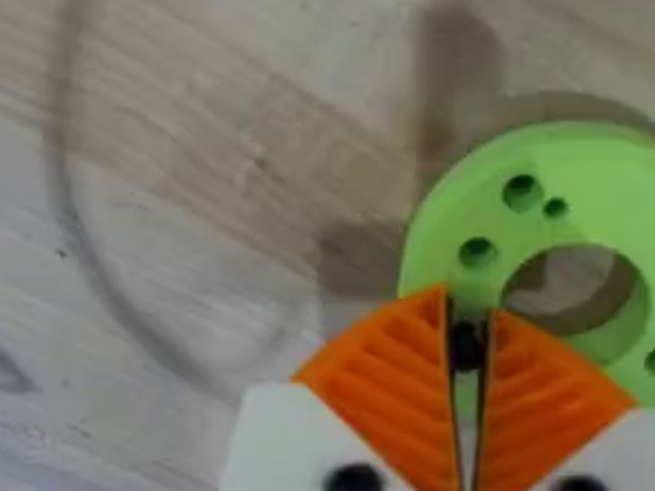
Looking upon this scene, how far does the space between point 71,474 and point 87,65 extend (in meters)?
0.131

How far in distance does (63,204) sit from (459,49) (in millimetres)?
111

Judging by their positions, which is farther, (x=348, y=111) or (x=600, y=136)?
(x=348, y=111)

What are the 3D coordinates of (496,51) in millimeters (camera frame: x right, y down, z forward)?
(41, -46, 192)

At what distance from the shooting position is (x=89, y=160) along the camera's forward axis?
0.219 metres

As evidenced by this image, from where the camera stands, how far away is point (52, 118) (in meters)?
0.215

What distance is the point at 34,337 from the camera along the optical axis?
0.245 metres

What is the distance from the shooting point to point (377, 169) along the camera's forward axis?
8.22 inches

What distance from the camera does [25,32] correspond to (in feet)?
0.678

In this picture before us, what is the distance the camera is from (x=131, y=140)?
21.5 centimetres

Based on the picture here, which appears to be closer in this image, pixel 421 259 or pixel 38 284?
pixel 421 259

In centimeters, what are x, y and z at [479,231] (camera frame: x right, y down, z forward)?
(3.6, -0.3, 18.9)

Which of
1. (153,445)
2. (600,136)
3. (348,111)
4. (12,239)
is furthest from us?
(153,445)

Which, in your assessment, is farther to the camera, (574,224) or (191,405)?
(191,405)

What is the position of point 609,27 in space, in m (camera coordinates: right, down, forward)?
(0.067, -0.052, 0.186)

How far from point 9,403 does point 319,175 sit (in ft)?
0.399

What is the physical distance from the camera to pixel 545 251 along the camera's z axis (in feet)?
0.689

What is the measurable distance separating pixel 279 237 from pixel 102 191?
0.047 meters

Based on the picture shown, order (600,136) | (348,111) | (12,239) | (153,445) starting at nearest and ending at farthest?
(600,136) → (348,111) → (12,239) → (153,445)

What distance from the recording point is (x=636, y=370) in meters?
0.205

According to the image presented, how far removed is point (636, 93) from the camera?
0.191 m

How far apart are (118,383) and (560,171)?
144 mm

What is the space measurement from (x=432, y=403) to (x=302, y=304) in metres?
0.071
